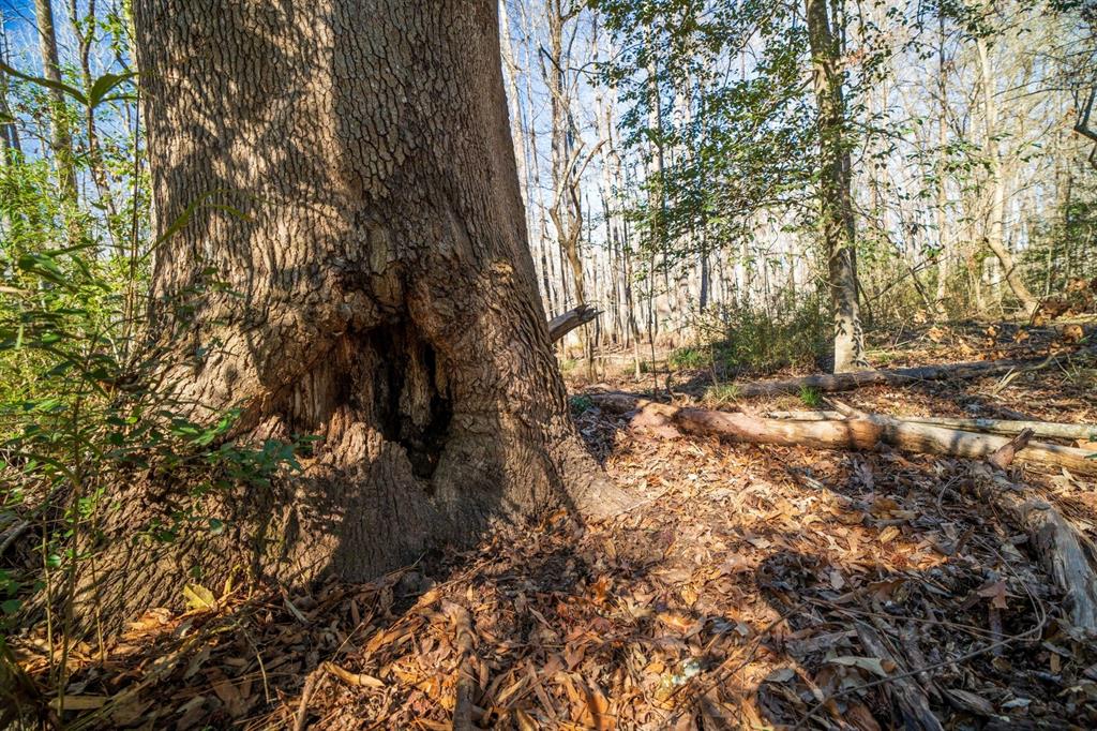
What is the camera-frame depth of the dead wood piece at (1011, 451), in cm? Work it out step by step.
Edge pixels: (992, 466), (1034, 431)
Physical size parallel to the image plane ≈ 33.8 cm
Size in the image = sqrt((1034 - 992)^2 + (466 - 431)^2) = 55 px
Focal length ≈ 450 px
Distance = focal length * physical size / size in the image = 450 * 33.8 / 55 = 276.5 cm
